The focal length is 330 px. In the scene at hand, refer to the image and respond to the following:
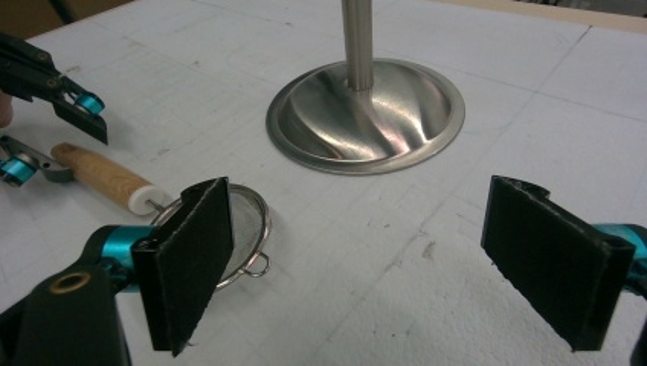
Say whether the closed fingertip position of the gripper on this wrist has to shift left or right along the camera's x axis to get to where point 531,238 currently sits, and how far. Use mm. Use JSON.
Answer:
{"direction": "right", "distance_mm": 43}

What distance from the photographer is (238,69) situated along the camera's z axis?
32.4 cm

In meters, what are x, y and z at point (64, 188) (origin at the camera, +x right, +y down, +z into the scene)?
(-0.181, 0.004, 0.231)

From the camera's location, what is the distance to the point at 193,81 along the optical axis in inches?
12.59

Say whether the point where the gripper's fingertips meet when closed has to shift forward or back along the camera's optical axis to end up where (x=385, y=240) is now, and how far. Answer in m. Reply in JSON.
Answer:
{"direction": "forward", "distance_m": 0.056}

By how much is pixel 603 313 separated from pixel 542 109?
19.7cm

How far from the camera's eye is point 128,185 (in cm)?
19.7

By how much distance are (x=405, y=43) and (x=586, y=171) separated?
197 mm

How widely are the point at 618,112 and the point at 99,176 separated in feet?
1.092

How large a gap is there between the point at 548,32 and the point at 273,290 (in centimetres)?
32.3

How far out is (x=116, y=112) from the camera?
0.977 ft

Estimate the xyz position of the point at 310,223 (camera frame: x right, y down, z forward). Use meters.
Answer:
(-0.007, 0.022, 0.181)

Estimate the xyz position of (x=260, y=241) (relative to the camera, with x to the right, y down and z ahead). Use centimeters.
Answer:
(-3.3, 3.1, 17.4)

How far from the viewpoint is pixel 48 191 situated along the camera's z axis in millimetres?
231

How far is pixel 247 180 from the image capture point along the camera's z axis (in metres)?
0.212

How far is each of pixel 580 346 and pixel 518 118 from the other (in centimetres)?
18.5

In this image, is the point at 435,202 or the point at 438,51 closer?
the point at 435,202

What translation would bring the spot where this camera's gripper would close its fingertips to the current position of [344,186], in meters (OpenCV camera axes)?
(0.004, -0.004, 0.085)

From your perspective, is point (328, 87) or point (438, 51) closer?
point (328, 87)

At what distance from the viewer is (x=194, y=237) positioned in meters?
0.076

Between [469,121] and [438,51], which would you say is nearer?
[469,121]

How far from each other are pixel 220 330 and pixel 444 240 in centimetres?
11.3

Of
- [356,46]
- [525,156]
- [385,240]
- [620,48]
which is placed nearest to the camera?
[385,240]

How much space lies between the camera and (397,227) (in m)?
0.172

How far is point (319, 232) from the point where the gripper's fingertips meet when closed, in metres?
0.068

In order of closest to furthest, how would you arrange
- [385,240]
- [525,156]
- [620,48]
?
[385,240], [525,156], [620,48]

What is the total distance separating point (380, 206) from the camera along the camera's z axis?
0.601 feet
